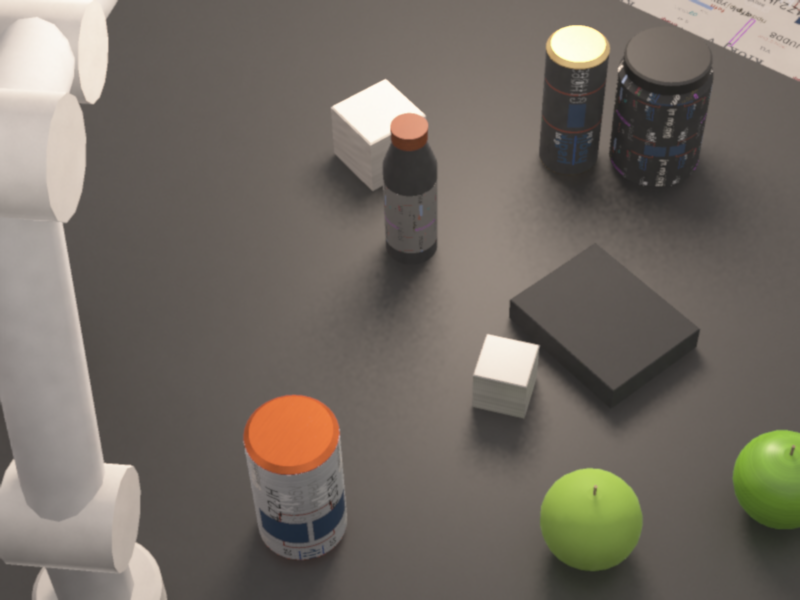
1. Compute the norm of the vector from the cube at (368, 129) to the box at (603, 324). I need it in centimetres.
Approximately 27 cm.
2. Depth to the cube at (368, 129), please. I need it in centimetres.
Approximately 133 cm.
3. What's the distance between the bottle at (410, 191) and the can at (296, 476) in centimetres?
Approximately 30 cm.
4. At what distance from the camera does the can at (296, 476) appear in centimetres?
Approximately 104 cm.
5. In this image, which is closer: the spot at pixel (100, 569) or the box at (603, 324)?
The spot at pixel (100, 569).
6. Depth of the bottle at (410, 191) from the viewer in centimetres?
Approximately 124 cm.
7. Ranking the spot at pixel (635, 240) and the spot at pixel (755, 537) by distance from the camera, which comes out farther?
The spot at pixel (635, 240).
